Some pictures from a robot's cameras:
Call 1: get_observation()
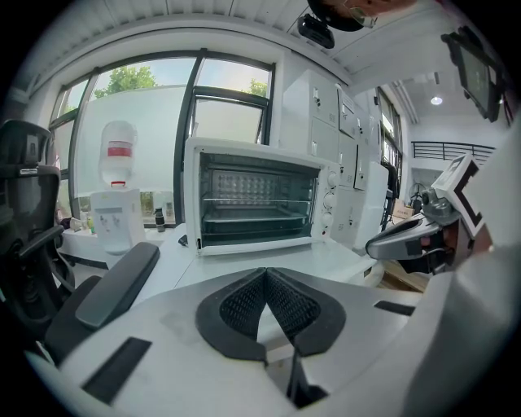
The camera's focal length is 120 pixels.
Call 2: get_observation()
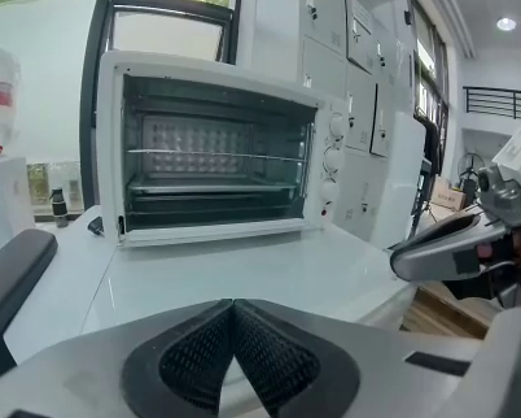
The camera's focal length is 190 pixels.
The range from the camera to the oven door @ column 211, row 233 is 29.6 cm.
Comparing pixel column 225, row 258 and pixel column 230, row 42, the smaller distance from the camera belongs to pixel column 225, row 258.
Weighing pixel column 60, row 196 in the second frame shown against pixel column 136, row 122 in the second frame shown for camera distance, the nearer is pixel column 136, row 122 in the second frame shown.
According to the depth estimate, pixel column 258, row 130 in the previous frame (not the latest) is 135.0 cm from the camera.
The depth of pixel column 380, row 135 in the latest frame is 107.9 cm.
